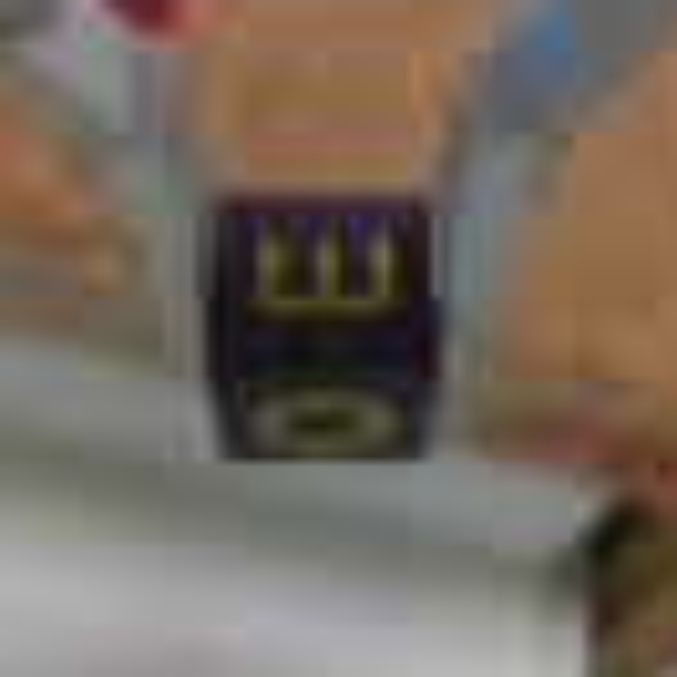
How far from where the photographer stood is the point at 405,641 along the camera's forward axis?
320 millimetres

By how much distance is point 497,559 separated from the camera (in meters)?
0.34

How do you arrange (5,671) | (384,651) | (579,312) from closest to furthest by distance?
1. (579,312)
2. (5,671)
3. (384,651)

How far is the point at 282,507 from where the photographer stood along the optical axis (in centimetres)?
32.9

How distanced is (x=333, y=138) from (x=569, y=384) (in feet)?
0.26

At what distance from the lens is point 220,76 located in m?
0.26

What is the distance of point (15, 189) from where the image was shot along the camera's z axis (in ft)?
0.76

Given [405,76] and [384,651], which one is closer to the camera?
[405,76]

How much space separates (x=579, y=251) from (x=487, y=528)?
106mm

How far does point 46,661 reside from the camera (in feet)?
0.96

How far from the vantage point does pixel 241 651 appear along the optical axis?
30.6 centimetres

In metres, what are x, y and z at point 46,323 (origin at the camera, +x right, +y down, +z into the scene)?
(-0.068, -0.004, 0.254)

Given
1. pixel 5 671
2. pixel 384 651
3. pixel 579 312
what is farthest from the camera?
pixel 384 651

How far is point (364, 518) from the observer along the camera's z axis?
1.094ft

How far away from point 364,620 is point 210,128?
15.4 cm

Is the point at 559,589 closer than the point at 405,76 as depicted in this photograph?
No

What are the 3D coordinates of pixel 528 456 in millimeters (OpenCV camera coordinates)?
(48, 30, 273)

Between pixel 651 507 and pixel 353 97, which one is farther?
pixel 651 507

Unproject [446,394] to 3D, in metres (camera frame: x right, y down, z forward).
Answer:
(0.026, 0.013, 0.256)

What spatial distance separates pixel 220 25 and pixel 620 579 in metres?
0.22

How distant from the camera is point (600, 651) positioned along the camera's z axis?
0.38 m

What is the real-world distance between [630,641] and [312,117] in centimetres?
22.1

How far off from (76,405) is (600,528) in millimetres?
180
